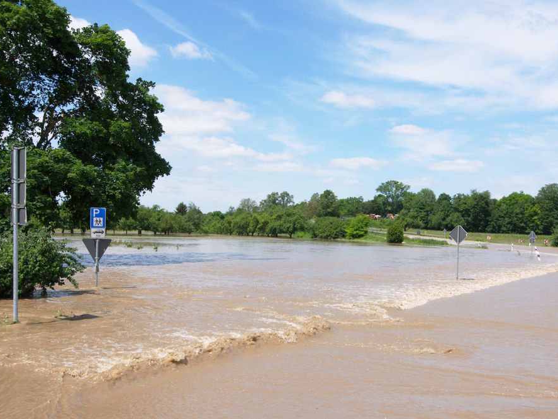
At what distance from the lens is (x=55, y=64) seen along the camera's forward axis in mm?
23741

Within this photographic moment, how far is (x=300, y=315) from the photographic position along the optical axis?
1037 cm

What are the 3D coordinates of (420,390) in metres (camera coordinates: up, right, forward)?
(-2.27, 1.78, 5.61)

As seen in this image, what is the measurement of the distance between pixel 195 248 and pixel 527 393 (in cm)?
3971

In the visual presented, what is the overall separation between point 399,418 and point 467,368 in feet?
7.58

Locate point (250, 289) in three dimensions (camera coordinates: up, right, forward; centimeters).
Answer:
(-266, -94, 1484)

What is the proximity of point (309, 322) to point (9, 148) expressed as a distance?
17651mm

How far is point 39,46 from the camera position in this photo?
71.9 ft

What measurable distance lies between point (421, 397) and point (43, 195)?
19.0 m

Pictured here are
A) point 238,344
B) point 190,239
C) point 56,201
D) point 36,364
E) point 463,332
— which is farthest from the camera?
point 190,239

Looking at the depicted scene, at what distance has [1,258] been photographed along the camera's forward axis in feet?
37.2

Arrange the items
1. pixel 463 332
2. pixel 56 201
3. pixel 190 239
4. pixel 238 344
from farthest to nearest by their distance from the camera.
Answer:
pixel 190 239, pixel 56 201, pixel 463 332, pixel 238 344

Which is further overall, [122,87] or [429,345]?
[122,87]

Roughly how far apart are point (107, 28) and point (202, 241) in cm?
4296

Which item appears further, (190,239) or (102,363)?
(190,239)

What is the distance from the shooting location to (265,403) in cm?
513

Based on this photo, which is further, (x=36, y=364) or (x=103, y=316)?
(x=103, y=316)

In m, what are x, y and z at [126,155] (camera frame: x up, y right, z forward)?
(3.02, -8.56, 24.92)

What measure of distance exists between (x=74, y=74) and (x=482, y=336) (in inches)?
952

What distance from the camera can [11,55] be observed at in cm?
2086

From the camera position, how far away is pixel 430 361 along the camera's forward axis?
271 inches

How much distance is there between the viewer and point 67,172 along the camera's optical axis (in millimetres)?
20542

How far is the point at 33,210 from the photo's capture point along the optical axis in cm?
1924
